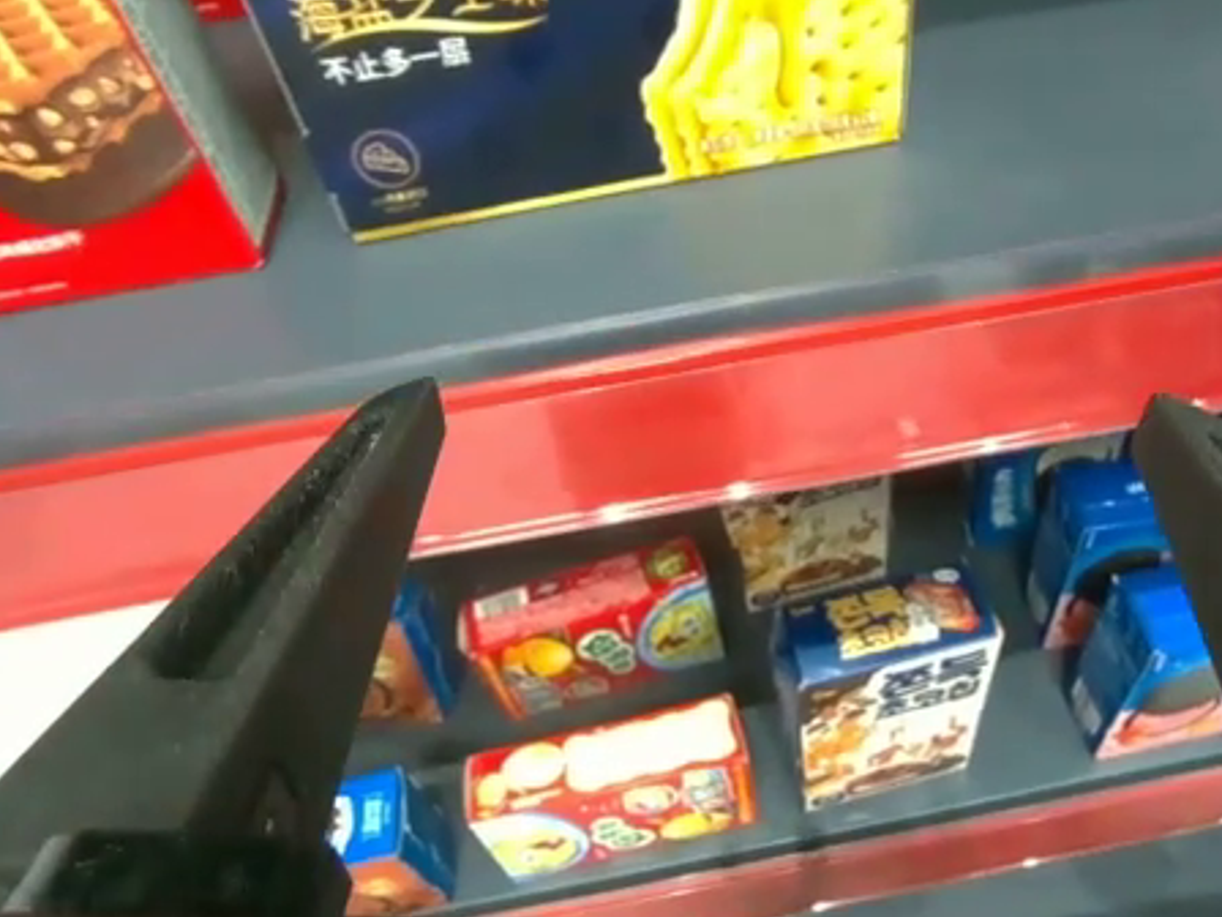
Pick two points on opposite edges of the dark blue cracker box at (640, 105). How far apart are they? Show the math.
Actual span ≈ 16.3 cm
Edge pixels: (290, 105), (904, 105)
Apparent span = 904 - 290 = 614 px
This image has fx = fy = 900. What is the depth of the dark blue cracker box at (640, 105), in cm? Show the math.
Depth = focal length × actual span / apparent span = 900 × 16.3 / 614 = 23.9 cm
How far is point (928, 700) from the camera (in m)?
0.457
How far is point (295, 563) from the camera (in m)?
0.089
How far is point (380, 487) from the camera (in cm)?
10.1
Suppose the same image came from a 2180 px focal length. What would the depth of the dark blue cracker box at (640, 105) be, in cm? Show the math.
Depth = focal length × actual span / apparent span = 2180 × 16.3 / 614 = 57.9 cm
